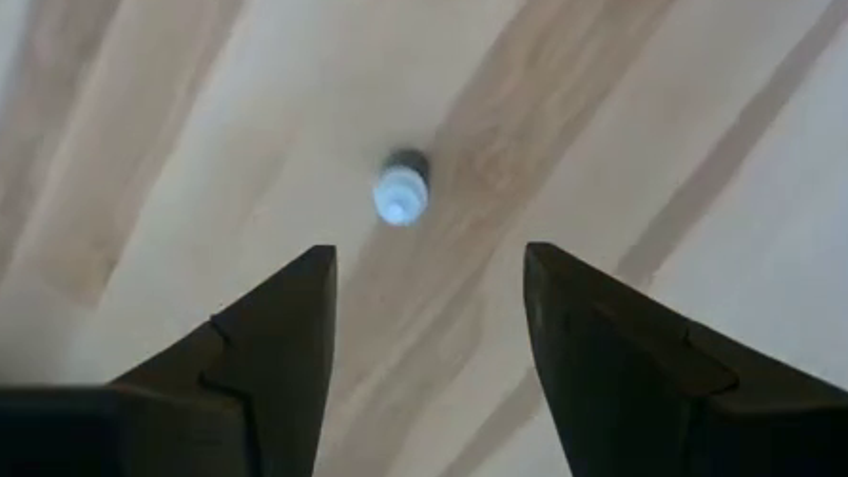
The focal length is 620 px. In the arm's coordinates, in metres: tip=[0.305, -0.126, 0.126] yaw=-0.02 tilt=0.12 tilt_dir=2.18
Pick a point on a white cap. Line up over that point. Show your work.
White cap: pixel (402, 190)
Where the gripper would land: (431, 131)
Error right in the image ≈ -0.010 m
Error up in the image ≈ -0.013 m
Image right, in the arm's axes = (cos(yaw), sin(yaw)) = (cos(-0.02), sin(-0.02)) = (1.000, -0.020)
Image up, in the arm's axes = (-sin(yaw), cos(yaw)) = (0.020, 1.000)
Move = error right × image right + error up × image up = -0.010 × (1.000, -0.020) + (-0.013) × (0.020, 1.000) = (-0.010, -0.013) m
Target = tip + move = (0.305, -0.126) + (-0.010, -0.013) = (0.295, -0.139) m
Distance to move = √((-0.010)² + (-0.013)²) = 0.016 m
Already lined up (within 0.02 m)? 0.016 < 0.02, so yes
